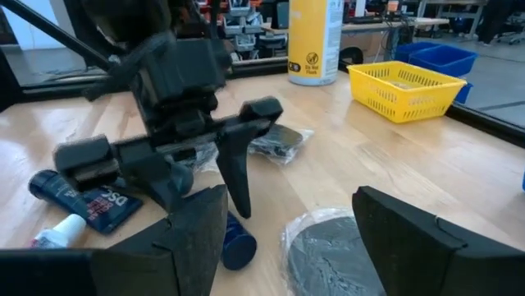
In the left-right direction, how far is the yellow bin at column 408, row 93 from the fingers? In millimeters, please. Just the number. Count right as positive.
+189
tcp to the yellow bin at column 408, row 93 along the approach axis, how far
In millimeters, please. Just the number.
275
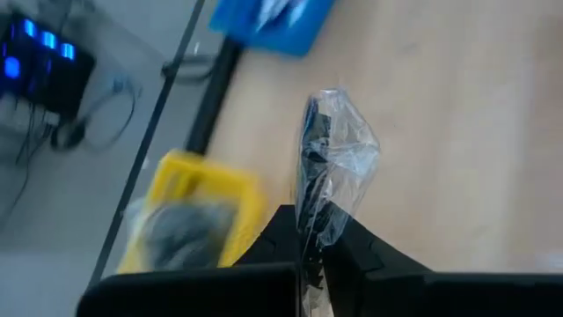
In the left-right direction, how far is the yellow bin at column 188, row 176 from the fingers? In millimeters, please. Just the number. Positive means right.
-113
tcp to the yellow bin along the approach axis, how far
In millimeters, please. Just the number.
186
